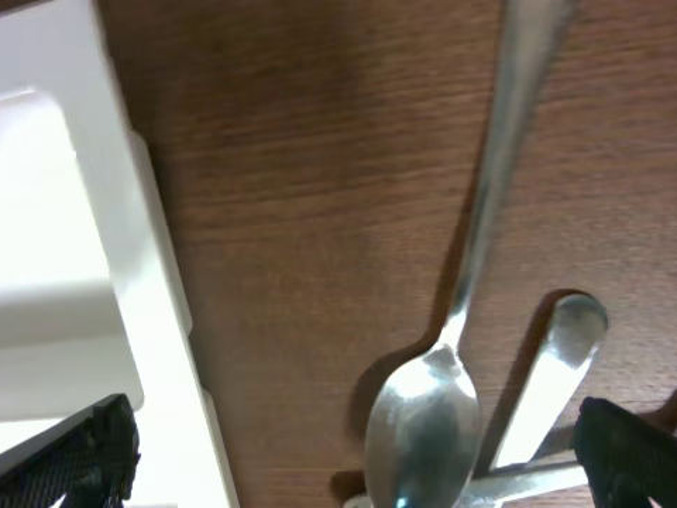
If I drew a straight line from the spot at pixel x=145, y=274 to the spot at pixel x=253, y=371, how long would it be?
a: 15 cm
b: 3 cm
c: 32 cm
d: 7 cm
d
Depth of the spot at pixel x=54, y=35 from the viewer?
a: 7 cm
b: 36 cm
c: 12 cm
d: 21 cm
c
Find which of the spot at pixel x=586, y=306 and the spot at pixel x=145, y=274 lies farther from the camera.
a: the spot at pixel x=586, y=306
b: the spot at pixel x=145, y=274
a
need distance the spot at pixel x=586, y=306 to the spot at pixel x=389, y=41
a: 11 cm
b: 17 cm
a
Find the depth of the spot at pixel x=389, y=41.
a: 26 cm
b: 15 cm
b
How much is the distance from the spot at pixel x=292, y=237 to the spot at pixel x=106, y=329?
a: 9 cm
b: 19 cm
a
